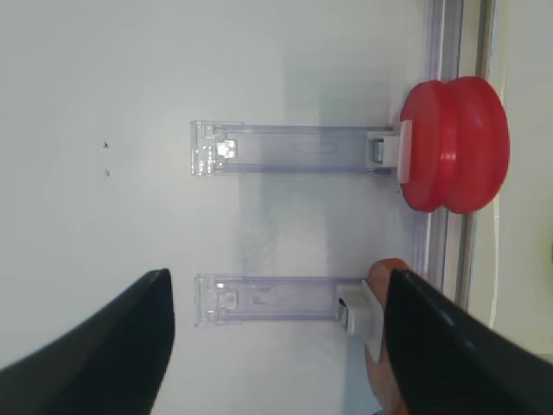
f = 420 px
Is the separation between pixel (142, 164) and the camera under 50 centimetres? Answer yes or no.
yes
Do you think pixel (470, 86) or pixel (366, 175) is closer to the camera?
Pixel (470, 86) is nearer the lens.
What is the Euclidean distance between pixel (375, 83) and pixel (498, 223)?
About 14.3 centimetres.
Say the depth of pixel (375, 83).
Pixel (375, 83) sits about 30.8 centimetres away.
